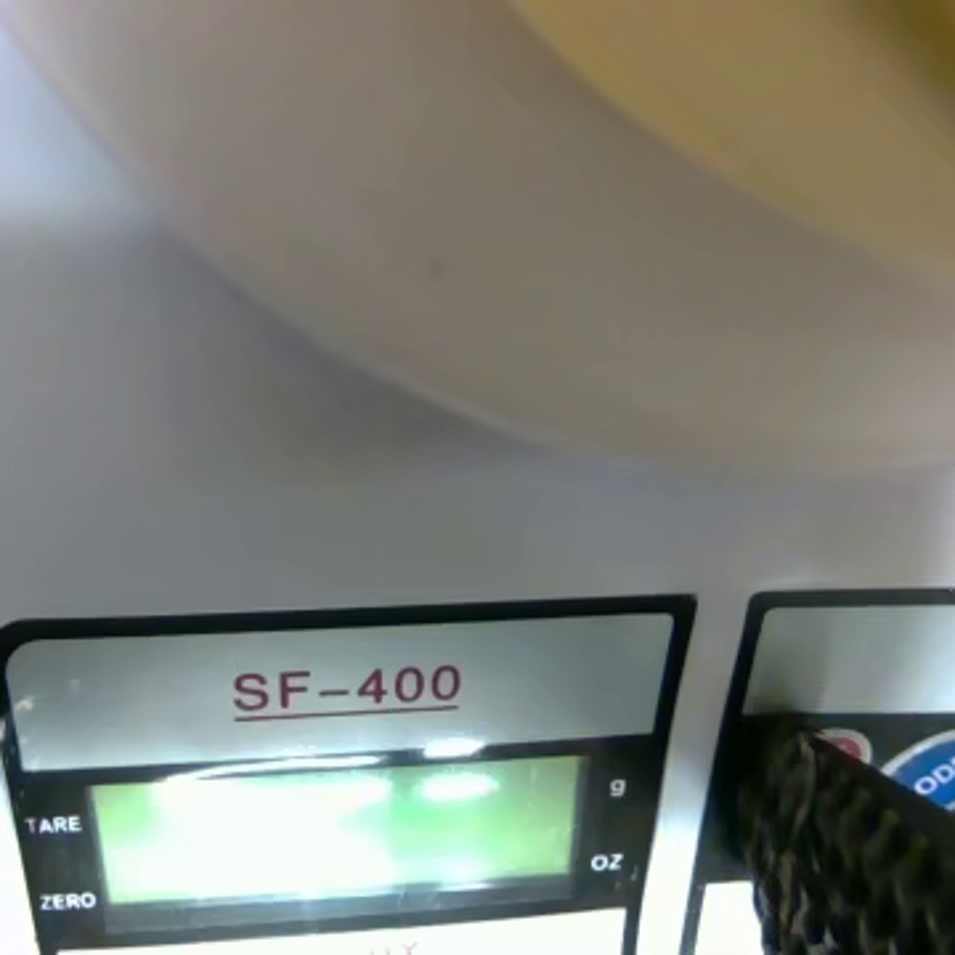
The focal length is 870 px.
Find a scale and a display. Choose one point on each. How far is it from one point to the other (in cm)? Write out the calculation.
Scale: at (354, 640), depth ≈ 8.2 cm
Display: at (343, 826), depth ≈ 9.0 cm
Offset in the image plane ≈ 2.1 cm
Depth offset = 9.0 − 8.2 = 0.8 cm
Straight-line distance = √(offset in the image plane² + depth offset²) = √(2.1² + 0.8²) = 2.2 cm
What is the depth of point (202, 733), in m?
0.084
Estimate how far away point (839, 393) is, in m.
0.067
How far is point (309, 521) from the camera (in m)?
0.077
